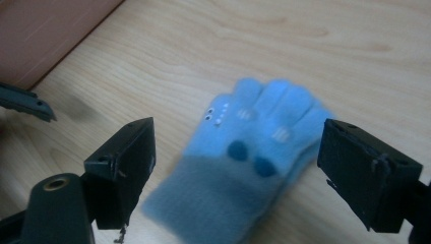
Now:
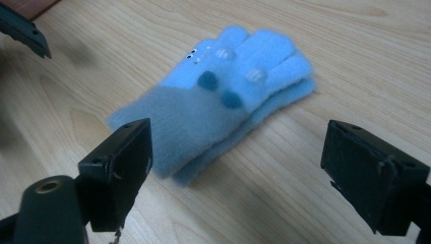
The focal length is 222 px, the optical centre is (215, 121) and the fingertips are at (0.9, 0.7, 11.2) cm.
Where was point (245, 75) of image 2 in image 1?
[271, 135]
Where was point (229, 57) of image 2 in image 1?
[251, 117]
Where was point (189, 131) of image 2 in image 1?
[232, 211]
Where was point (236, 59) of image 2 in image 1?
[258, 117]
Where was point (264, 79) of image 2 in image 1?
[292, 138]
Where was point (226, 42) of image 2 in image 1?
[243, 98]
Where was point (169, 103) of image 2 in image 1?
[202, 178]
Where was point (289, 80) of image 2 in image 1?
[316, 136]
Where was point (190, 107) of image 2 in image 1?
[225, 181]
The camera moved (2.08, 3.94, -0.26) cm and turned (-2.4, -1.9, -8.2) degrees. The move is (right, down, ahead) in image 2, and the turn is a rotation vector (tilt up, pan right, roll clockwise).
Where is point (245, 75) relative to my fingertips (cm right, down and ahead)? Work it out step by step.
Match in image 1: (271, 135)
Lens distortion: small
Without the rotation = (271, 135) rotated by (2.4, 1.9, 8.2) degrees = (277, 134)
Parallax in y = 134 - 75 = 59 px
Pixels from centre = 134 - 121 = 13 px
Depth = (focal length * move down - pixels from centre * move ahead) / parallax = (222 * 3.94 - 13 * (-0.26)) / 59 = (874.68 - (-3.38)) / 59 = 878.06 / 59 = 14.9 cm
Right of the camera = (x - centre x) * depth / focal length = (245 - 215) * 14.9 / 222 = 2.0 cm
Down from the camera = (y - centre y) * depth / focal length = (75 - 121) * 14.9 / 222 = -3.1 cm
Offset = (right, down, depth) - fingertips = (2.0, -3.1, 14.9) - (0.9, 0.7, 11.2) = (1.1, -3.8, 3.7) cm
Would the fingertips close on that exact spot? no
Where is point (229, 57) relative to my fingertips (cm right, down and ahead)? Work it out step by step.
Match in image 1: (251, 117)
Lens distortion: small
Without the rotation = (251, 117) rotated by (2.4, 1.9, 8.2) degrees = (259, 113)
Parallax in y = 113 - 57 = 56 px
Pixels from centre = 113 - 121 = -8 px
Depth = (focal length * move down - pixels from centre * move ahead) / parallax = (222 * 3.94 - (-8) * (-0.26)) / 56 = (874.68 - 2.08) / 56 = 872.6 / 56 = 15.6 cm
Right of the camera = (x - centre x) * depth / focal length = (229 - 215) * 15.6 / 222 = 1.0 cm
Down from the camera = (y - centre y) * depth / focal length = (57 - 121) * 15.6 / 222 = -4.5 cm
Offset = (right, down, depth) - fingertips = (1.0, -4.5, 15.6) - (0.9, 0.7, 11.2) = (0.1, -5.2, 4.4) cm
Would the fingertips close on that exact spot? no
